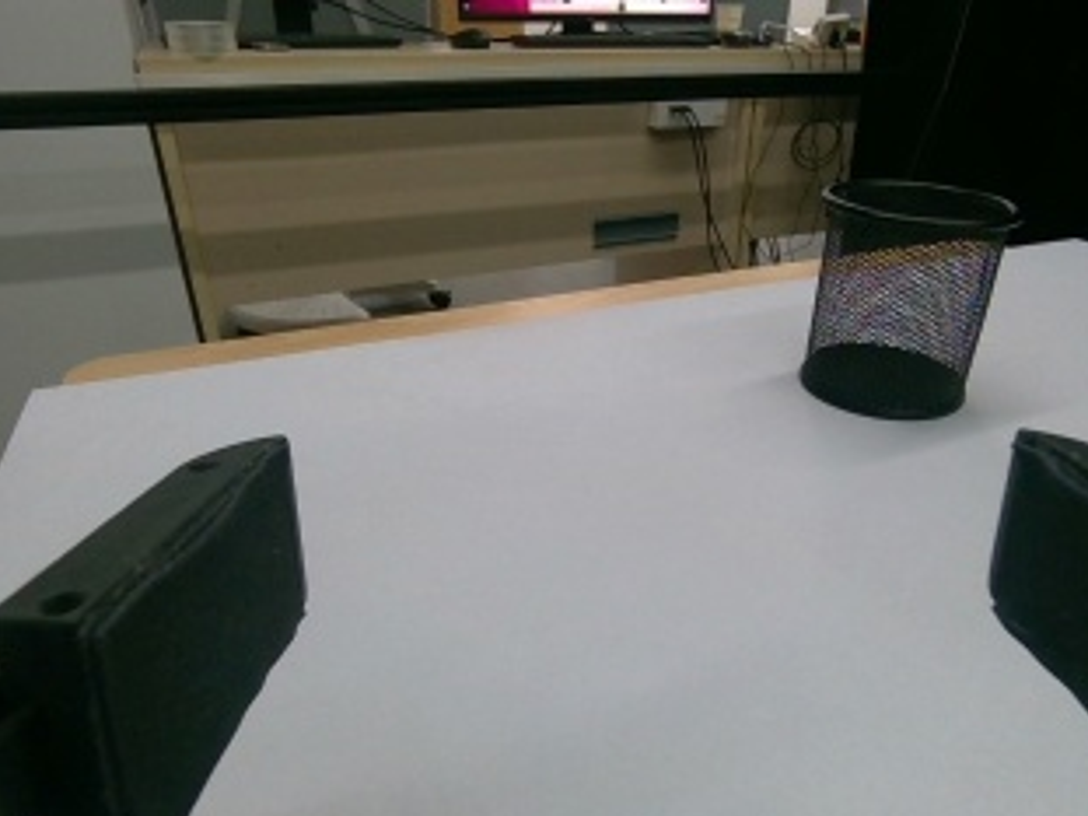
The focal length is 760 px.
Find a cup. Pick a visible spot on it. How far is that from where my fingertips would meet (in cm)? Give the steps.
Where the fingertips would meet: at (632, 470), depth ~ 11.4 cm
Cup: at (914, 236), depth ~ 32.8 cm
Ahead = object depth - fingertip depth = 32.8 - 11.4 = 21.4 cm
Right of the fingertips ~ 14.1 cm
Down from the fingertips ~ -8.7 cm
Distance = sqrt(ahead**2 + right**2 + down**2) = sqrt(21.4**2 + 14.1**2 + (-8.7)**2) = 27.1 cm
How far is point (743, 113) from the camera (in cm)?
164.2
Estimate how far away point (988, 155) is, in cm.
147.5
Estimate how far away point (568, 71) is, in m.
1.405
